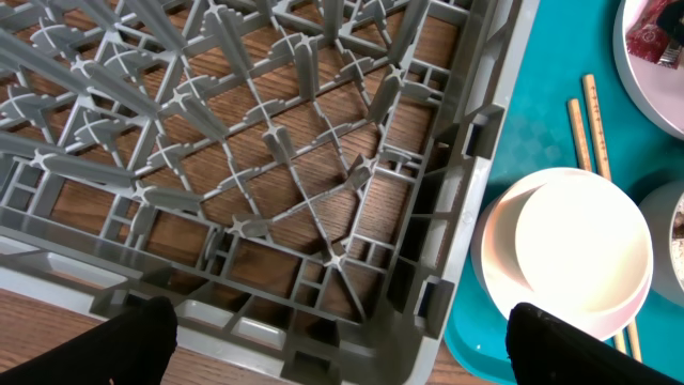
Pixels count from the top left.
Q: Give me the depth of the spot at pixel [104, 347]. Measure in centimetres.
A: 6.8 cm
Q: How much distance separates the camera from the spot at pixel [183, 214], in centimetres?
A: 24.9 cm
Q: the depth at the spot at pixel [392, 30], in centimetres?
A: 27.5 cm
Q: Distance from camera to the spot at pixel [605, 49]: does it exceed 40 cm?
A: No
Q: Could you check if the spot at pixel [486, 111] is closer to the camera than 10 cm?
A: No
